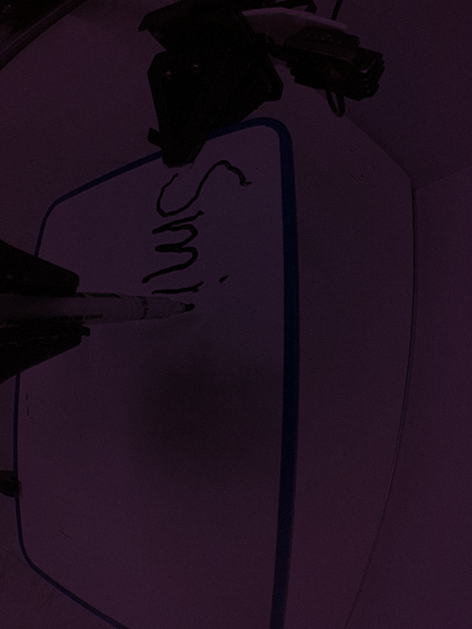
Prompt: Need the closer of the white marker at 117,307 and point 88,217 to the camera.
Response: the white marker at 117,307

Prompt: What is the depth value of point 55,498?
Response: 0.172 m

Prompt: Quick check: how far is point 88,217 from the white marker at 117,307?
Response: 0.141 m

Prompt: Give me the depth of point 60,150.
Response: 0.282 m

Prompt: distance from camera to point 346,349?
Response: 0.435 m

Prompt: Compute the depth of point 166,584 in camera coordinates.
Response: 0.127 m

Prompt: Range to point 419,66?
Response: 0.425 m

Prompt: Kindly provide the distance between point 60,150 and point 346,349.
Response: 0.416 m

